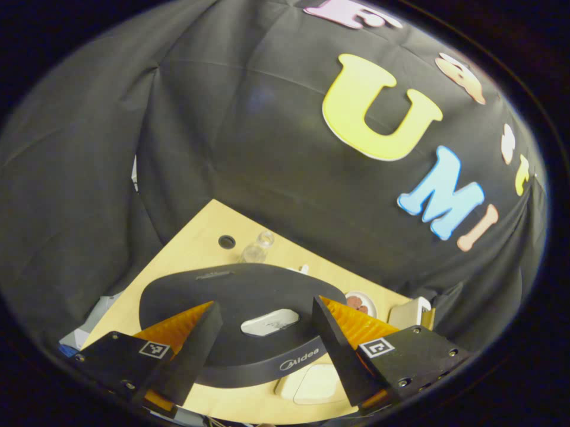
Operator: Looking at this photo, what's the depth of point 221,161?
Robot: Roughly 628 millimeters
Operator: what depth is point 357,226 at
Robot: Roughly 688 millimeters
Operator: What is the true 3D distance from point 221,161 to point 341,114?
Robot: Roughly 436 millimeters
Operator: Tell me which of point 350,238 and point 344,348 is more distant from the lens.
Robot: Point 350,238
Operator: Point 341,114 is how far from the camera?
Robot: Roughly 451 millimeters
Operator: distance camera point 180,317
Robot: Roughly 99 millimeters
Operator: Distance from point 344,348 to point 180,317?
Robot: Roughly 109 millimeters
